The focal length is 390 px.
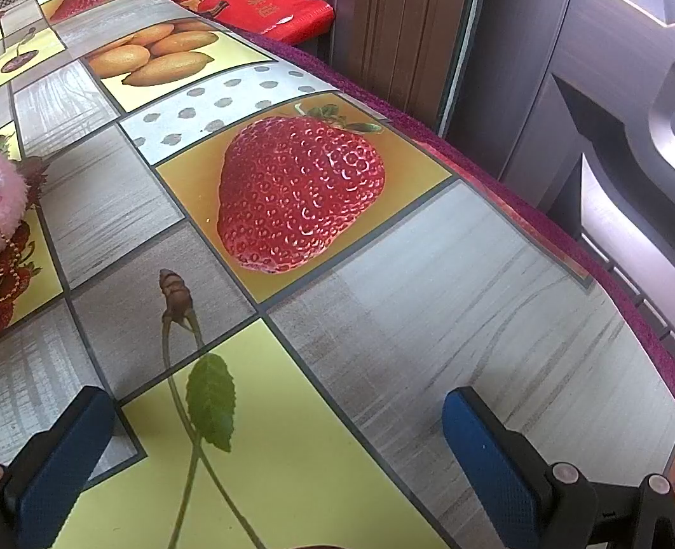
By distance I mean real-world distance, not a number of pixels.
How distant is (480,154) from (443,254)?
0.364m

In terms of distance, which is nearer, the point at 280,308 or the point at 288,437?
the point at 288,437

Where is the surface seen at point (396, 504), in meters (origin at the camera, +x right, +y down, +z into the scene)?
(0.019, 0.064, 0.096)

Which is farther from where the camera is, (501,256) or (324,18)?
(324,18)

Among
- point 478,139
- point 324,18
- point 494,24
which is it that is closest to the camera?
point 494,24

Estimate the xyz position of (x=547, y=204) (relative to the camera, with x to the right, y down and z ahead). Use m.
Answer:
(0.252, -0.081, 0.413)

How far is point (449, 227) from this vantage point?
0.146 metres

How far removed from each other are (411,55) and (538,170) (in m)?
0.202

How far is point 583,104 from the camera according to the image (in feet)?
1.047

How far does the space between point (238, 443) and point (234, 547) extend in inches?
1.21

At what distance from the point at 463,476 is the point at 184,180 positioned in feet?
0.484

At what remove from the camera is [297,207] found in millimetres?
145

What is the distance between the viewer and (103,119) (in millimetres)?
168

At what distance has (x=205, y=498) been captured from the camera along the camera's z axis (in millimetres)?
91

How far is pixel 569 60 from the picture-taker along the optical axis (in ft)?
0.993

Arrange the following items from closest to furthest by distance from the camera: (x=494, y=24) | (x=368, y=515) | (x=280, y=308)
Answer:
(x=368, y=515) → (x=280, y=308) → (x=494, y=24)

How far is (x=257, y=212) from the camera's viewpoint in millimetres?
142

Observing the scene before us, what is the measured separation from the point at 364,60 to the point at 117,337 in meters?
0.351

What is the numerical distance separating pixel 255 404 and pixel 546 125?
0.412m

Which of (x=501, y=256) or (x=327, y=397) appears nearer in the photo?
(x=327, y=397)

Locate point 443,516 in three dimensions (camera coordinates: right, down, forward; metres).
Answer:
(0.033, 0.069, 0.095)

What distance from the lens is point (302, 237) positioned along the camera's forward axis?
0.138 meters

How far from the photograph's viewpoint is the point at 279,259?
0.436 feet
